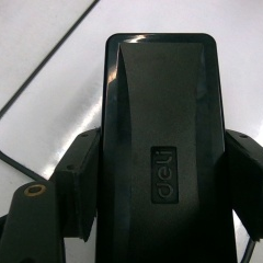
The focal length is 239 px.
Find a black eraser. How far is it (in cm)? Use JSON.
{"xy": [162, 148], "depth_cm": 8.2}
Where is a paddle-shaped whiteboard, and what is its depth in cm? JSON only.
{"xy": [44, 82], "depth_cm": 15.3}
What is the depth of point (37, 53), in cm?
16.5
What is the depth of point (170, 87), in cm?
8.9
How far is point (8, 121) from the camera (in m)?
0.144
